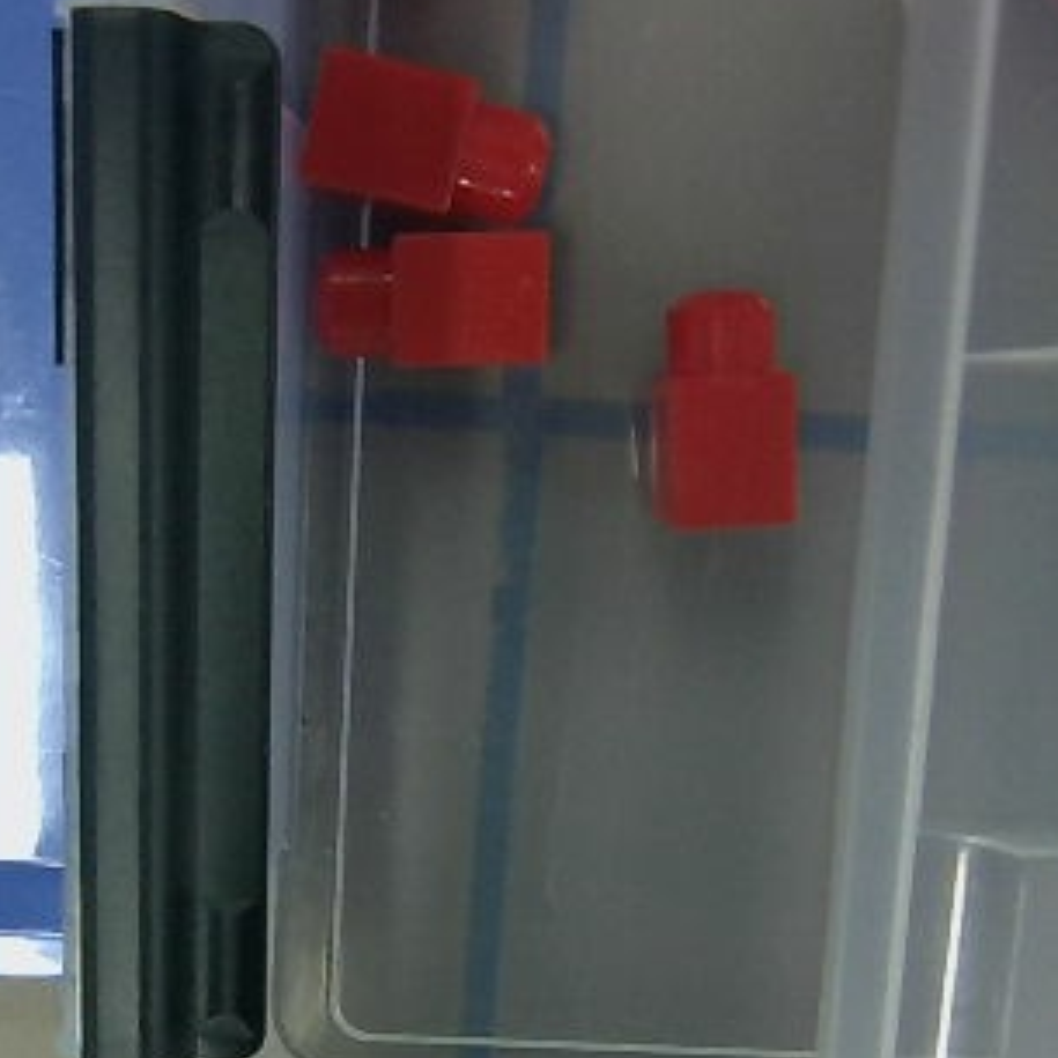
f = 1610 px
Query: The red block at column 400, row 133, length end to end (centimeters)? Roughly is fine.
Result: I'd put the red block at column 400, row 133 at 6 cm.
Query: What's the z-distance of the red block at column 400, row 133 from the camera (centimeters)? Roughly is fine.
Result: Roughly 38 cm.
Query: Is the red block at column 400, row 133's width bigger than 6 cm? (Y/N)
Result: N
